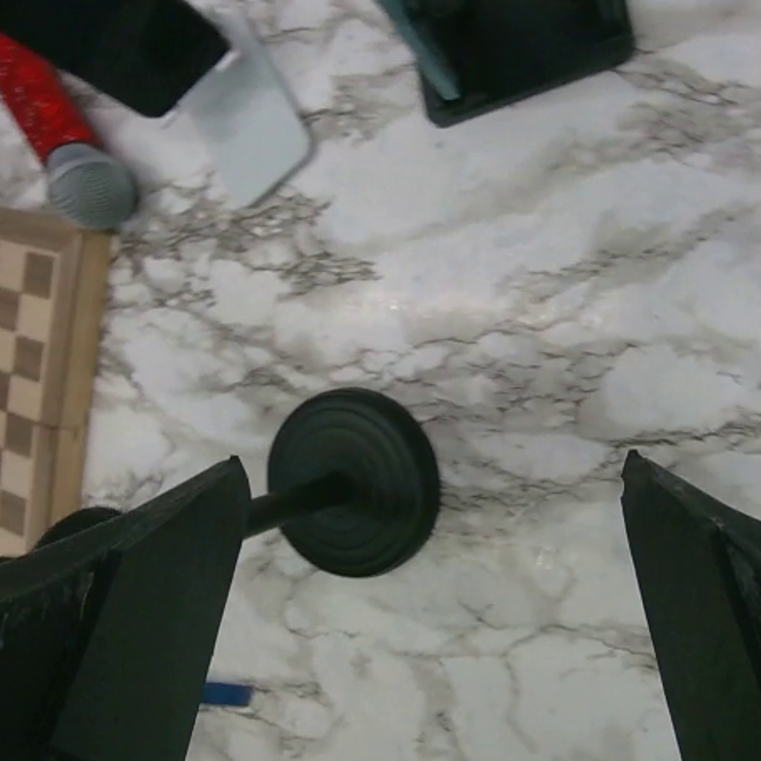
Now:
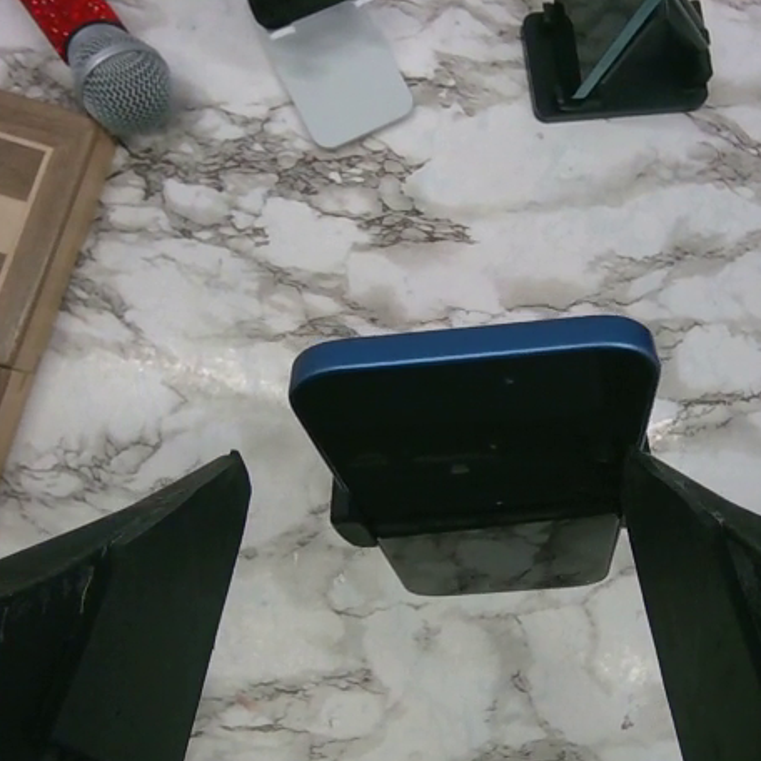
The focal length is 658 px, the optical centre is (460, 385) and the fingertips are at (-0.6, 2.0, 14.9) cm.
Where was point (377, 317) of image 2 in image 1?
[302, 364]
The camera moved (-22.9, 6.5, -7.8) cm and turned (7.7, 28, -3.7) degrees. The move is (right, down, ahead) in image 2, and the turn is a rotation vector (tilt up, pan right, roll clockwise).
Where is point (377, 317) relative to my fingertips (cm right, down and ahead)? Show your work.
Same point in image 1: (302, 364)
Lens distortion: small
With the camera's turn undone = (302, 364) rotated by (-7.7, -28, 3.7) degrees = (-125, 436)
Disparity in x = -125 − 377 = -502 px
Pixels from centre = -125 − 460 = -585 px
Depth = (focal length × move right − pixels from centre × move ahead) ÷ disparity = (658 × (-22.9) − (-585) × (-7.8)) ÷ (-502) = (-15068.2 − 4563) ÷ (-502) = -19631.2 ÷ (-502) = 39.1 cm
Right of the camera = (x − centre x) × depth ÷ focal length = (377 − 460) × 39.1 ÷ 658 = -4.9 cm
Down from the camera = (y − centre y) × depth ÷ focal length = (317 − 385) × 39.1 ÷ 658 = -4.0 cm
Offset = (right, down, depth) − fingertips = (-4.9, -4.0, 39.1) − (-0.6, 2.0, 14.9) = (-4.3, -6.0, 24.2) cm
Between the fingers? no
